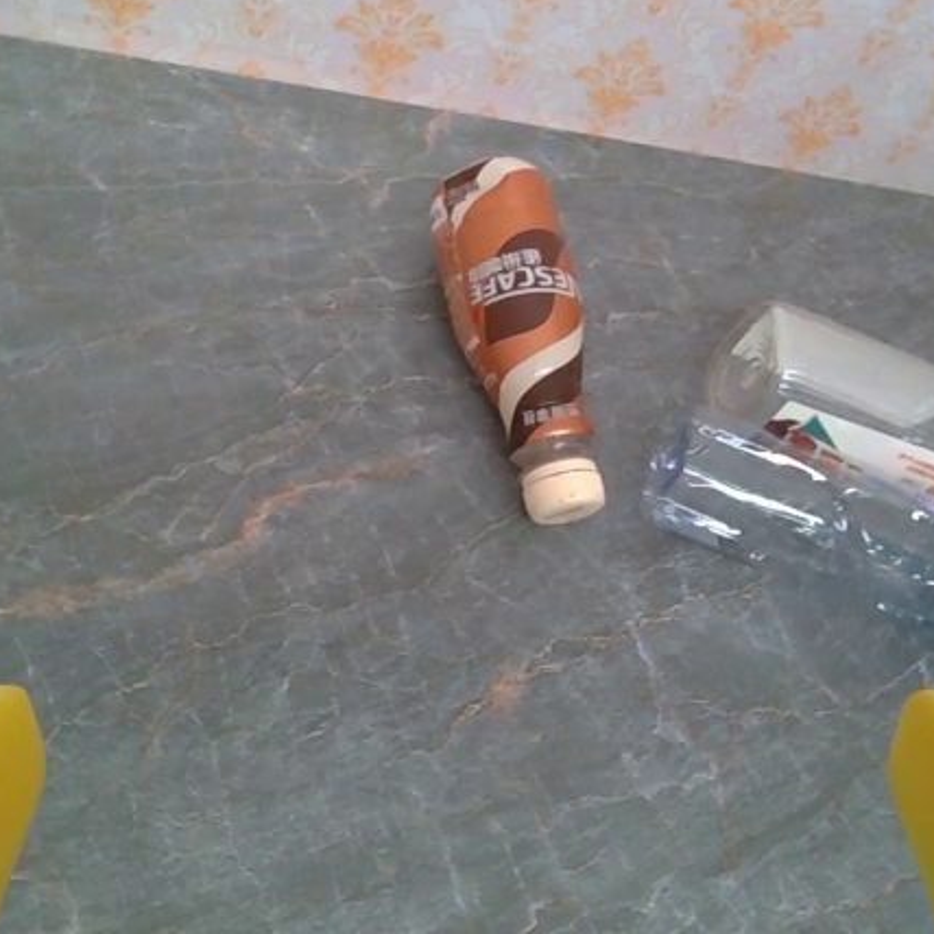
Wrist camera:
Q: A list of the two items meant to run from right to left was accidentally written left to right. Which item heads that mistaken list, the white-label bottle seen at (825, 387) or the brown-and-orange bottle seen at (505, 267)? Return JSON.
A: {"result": "the brown-and-orange bottle"}
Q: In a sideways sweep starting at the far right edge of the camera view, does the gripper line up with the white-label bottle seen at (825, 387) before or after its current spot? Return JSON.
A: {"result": "before"}
